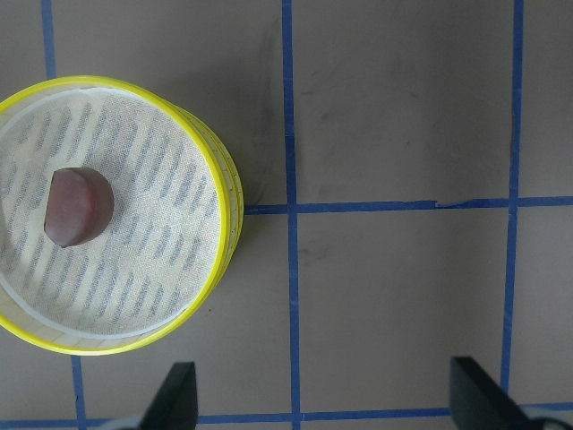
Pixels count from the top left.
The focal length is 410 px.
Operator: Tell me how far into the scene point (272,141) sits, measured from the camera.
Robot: 43.3 centimeters
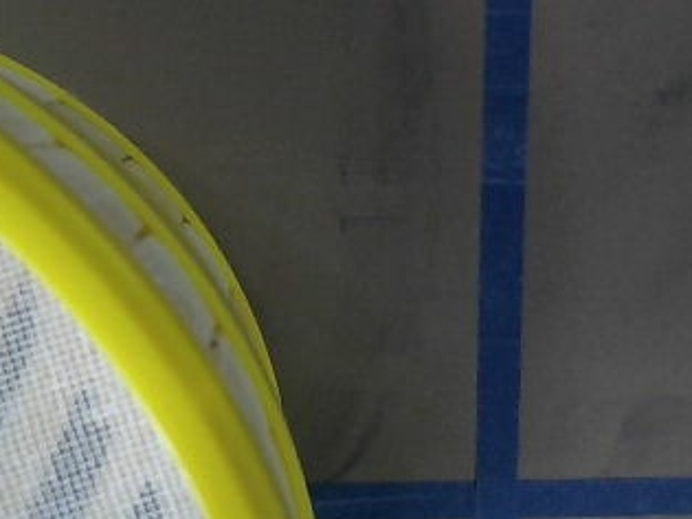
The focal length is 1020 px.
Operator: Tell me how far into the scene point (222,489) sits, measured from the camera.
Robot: 10.9 centimeters
